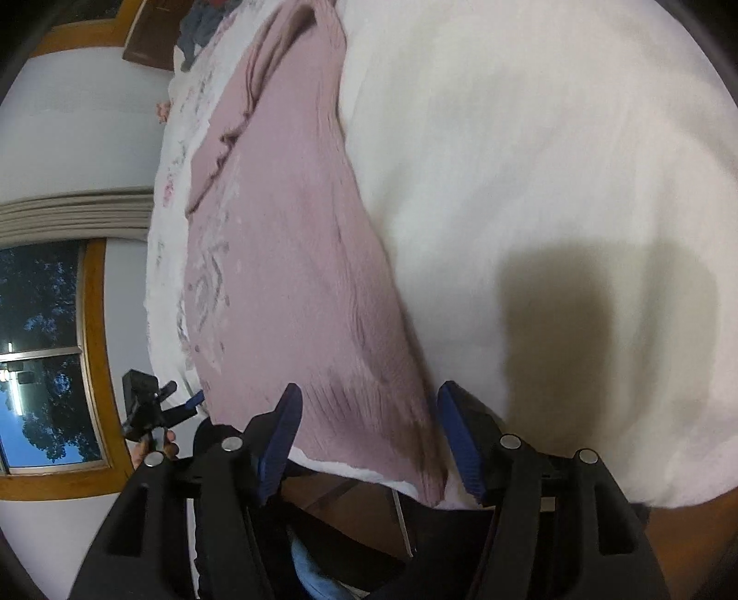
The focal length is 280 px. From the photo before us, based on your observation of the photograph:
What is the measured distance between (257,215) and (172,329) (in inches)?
20.73

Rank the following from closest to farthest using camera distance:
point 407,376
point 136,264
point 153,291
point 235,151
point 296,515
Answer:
point 407,376 < point 235,151 < point 296,515 < point 153,291 < point 136,264

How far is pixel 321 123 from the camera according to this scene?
14.4 centimetres

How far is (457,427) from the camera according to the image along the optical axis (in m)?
0.090

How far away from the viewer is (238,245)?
9.60 inches

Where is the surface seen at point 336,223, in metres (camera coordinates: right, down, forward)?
(-0.018, -0.047, 0.141)

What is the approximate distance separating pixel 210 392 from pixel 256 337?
0.201 m

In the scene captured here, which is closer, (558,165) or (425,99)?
(558,165)

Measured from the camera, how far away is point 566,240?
70 mm

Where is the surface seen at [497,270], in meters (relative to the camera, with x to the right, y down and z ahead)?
(0.044, -0.015, 0.091)

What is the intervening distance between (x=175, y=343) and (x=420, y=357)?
0.627 m

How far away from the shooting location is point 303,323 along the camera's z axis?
0.567 ft

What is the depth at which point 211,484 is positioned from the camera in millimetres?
55

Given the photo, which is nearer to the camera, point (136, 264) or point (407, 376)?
point (407, 376)

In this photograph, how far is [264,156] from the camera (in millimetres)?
201

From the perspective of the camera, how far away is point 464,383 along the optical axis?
110 millimetres

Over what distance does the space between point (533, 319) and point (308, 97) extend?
0.195 meters
